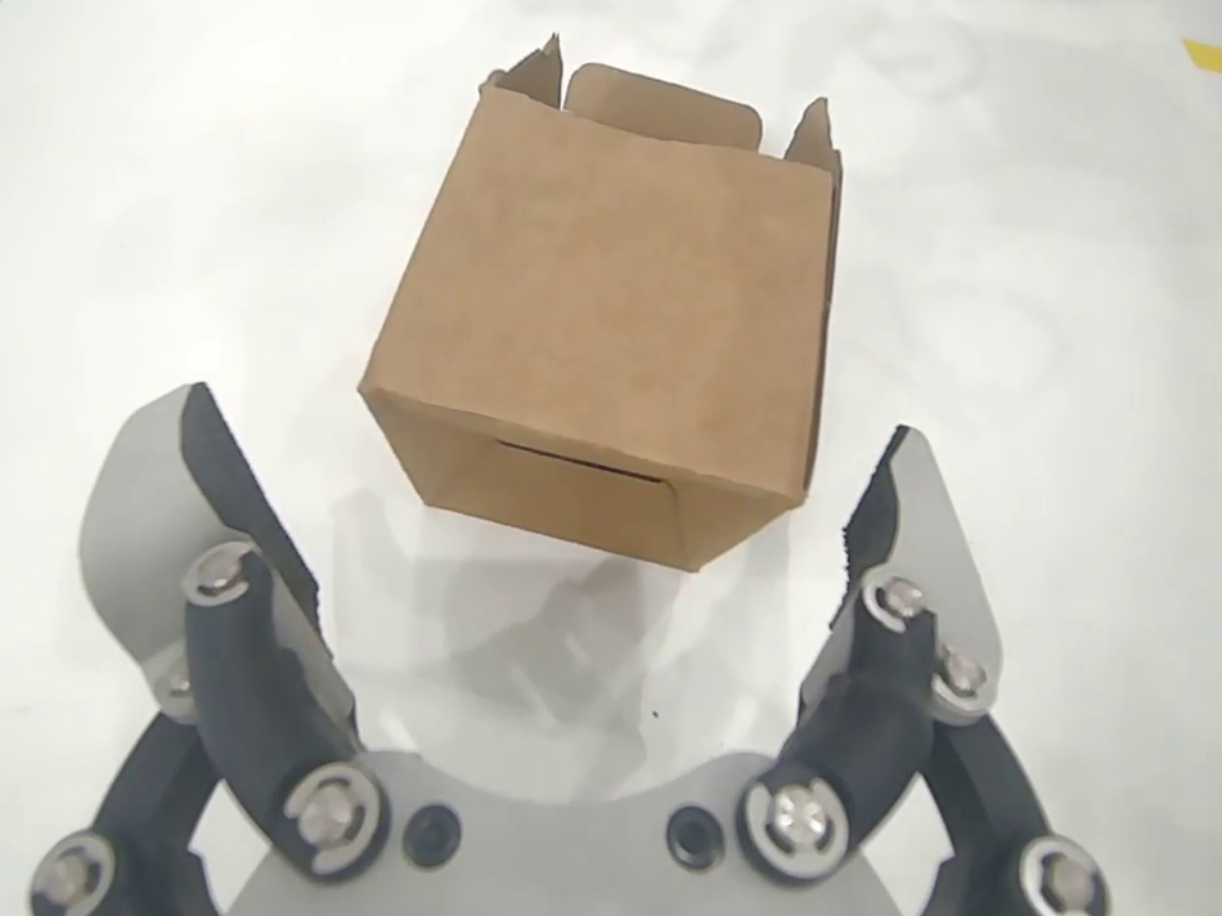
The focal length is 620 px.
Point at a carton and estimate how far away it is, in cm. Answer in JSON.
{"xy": [611, 344], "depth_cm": 11.1}
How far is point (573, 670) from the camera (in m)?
0.163
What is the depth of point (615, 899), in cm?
5.3
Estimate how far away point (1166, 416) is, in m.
0.212
